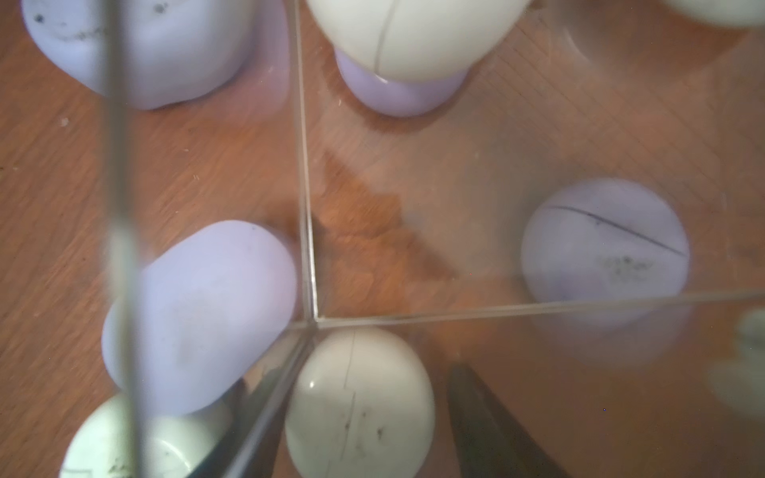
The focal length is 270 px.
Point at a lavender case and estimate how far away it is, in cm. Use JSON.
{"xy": [604, 251], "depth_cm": 8.6}
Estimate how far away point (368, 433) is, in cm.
7.7
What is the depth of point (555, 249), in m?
0.09
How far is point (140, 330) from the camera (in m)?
0.07
